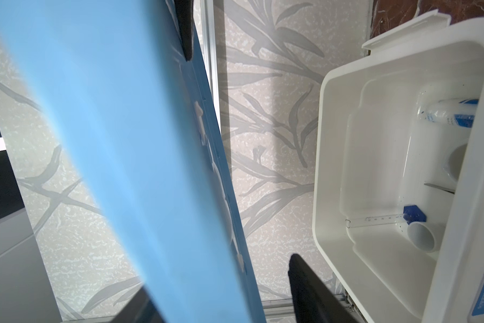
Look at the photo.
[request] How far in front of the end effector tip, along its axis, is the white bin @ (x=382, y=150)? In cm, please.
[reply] 25.6
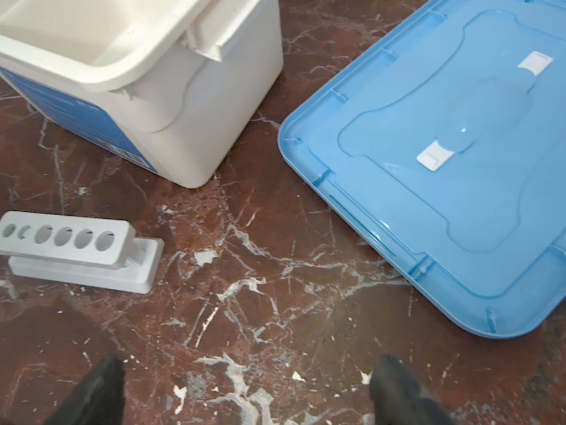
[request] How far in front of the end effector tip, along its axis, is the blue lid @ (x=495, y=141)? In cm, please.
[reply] 22.8
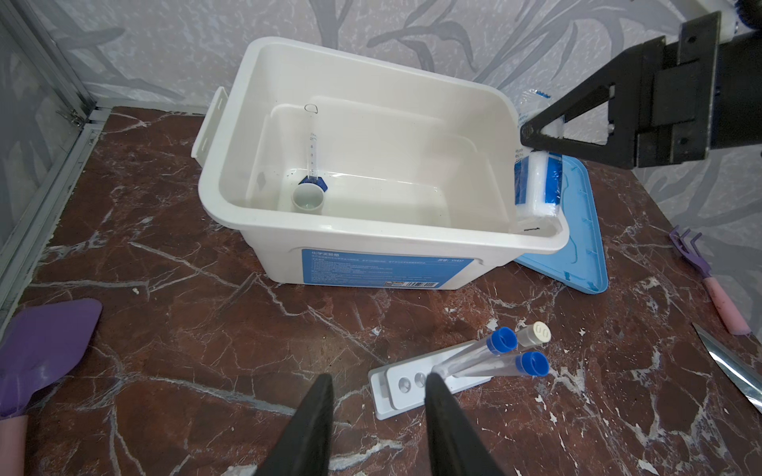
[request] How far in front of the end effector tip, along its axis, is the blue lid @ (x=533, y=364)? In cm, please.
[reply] 7.7
